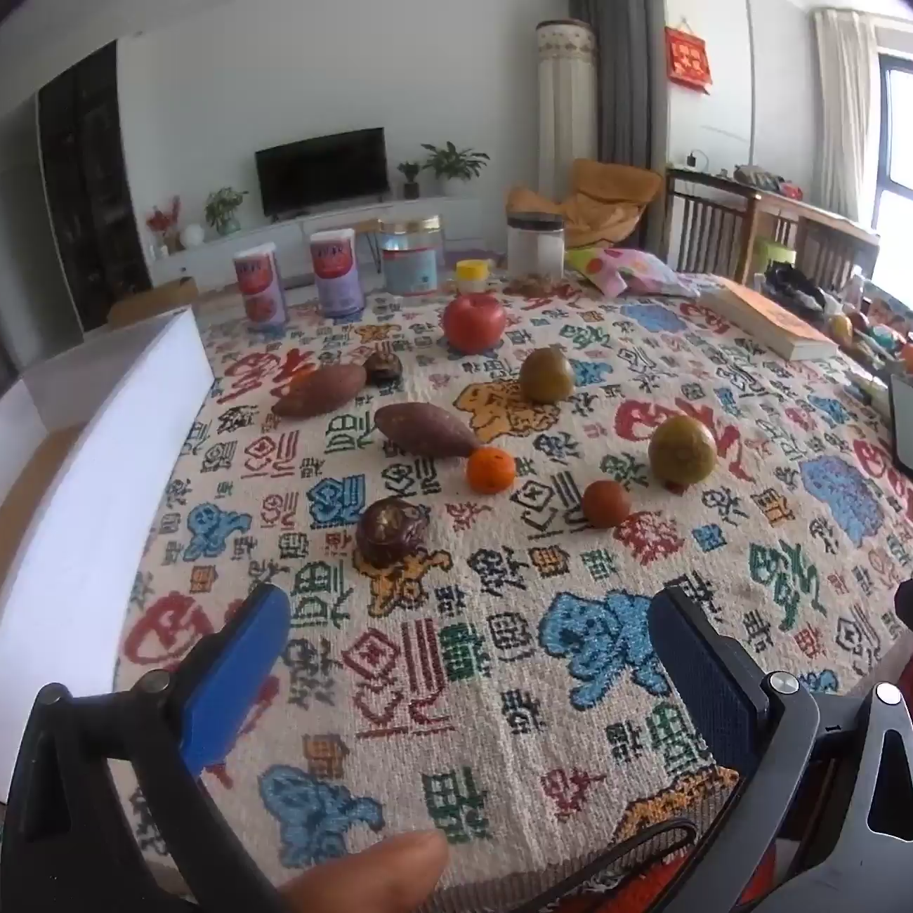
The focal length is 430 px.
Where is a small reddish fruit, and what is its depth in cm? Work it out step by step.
Position in the image: (606, 503)
Opposite edges: (599, 479), (612, 527)
Apparent size = sqrt((612 - 599)^2 + (527 - 479)^2) = 50 px
Real size ≈ 3.2 cm
Distance = focal length * real size / apparent size = 430 * 3.2 / 50 = 27.5 cm
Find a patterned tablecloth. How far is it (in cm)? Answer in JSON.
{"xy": [508, 675], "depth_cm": 20.0}
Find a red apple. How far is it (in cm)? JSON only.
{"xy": [474, 322], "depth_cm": 42.4}
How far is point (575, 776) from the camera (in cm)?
15.6
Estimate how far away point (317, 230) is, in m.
2.404
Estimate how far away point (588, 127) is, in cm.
208.9
